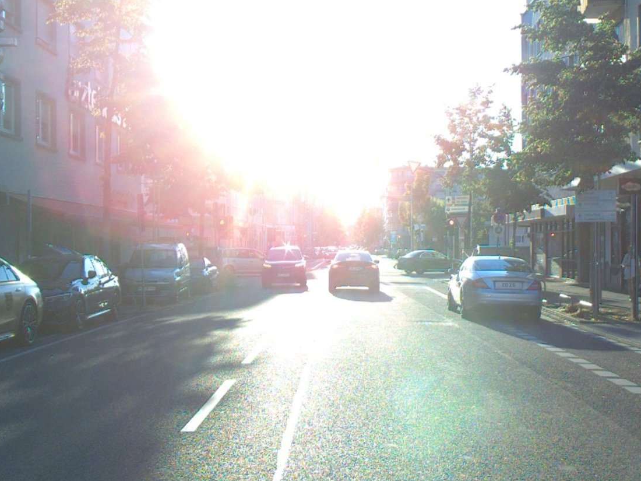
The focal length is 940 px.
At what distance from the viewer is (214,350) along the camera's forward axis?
1367 cm

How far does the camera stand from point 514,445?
7252 millimetres

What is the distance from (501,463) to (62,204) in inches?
966

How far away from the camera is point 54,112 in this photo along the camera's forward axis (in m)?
31.7

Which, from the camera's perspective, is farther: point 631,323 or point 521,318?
point 521,318

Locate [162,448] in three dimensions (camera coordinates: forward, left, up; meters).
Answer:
(7.15, 1.18, -1.49)

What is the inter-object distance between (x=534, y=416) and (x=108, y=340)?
906 centimetres

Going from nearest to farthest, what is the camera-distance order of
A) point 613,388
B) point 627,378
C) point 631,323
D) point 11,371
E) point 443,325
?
point 613,388 → point 627,378 → point 11,371 → point 443,325 → point 631,323

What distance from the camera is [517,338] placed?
52.7ft

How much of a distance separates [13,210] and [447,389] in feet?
67.4

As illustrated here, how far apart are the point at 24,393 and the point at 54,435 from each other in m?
2.62

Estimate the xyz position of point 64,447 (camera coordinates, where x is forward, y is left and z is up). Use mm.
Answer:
(7451, 1996, -1544)

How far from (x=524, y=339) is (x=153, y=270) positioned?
47.6 ft

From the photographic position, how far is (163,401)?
9520mm

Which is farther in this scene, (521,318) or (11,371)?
(521,318)

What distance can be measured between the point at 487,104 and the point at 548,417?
37782mm

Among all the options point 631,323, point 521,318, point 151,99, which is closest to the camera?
point 631,323

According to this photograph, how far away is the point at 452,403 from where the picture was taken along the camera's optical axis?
30.1ft

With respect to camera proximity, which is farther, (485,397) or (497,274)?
(497,274)

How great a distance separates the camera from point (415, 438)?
735cm

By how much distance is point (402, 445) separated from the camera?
7200mm

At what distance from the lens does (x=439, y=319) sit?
66.1 ft

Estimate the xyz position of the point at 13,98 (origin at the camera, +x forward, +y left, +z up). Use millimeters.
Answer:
(28246, 9072, 3989)
